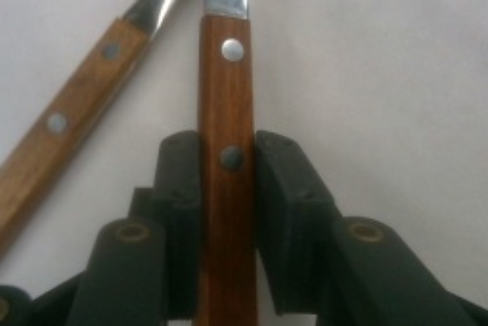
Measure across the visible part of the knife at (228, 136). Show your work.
Actual size ≈ 1.1 cm
Edges: (201, 136), (253, 136)
Size in the image = 253 - 201 = 52 px
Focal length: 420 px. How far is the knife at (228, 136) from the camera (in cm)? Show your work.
Depth = focal length × actual size / size in the image = 420 × 1.1 / 52 = 8.9 cm
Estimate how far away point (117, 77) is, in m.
0.125
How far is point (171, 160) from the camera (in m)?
0.087
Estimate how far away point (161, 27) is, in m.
0.139
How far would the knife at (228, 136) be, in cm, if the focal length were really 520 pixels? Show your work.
Depth = focal length × actual size / size in the image = 520 × 1.1 / 52 = 11.0 cm
